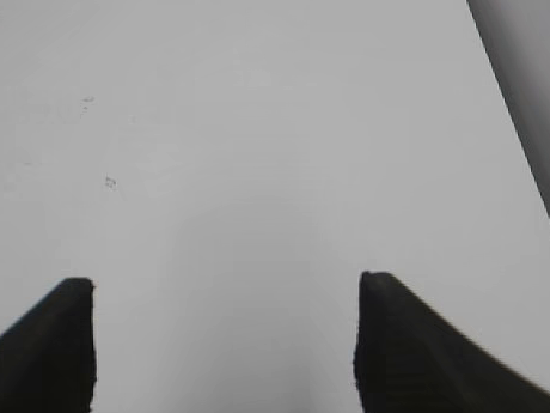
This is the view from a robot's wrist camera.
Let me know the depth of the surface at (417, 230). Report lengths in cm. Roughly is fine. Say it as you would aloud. Forty-three centimetres
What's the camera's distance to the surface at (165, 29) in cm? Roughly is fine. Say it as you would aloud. Fifty-two centimetres
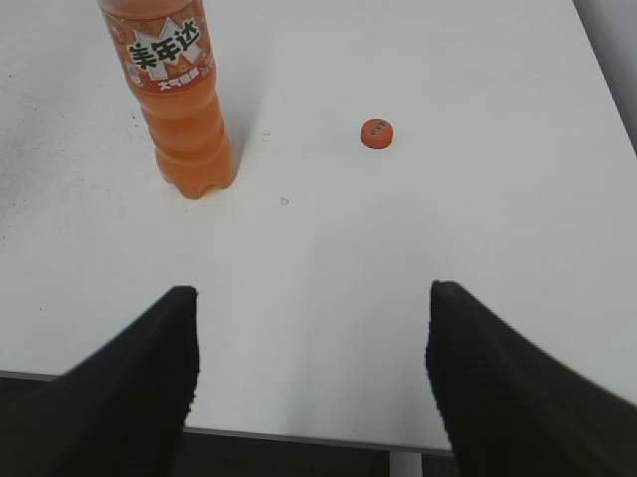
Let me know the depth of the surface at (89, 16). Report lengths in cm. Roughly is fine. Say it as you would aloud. Fifty-seven centimetres
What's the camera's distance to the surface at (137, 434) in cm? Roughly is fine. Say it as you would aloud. Eight centimetres
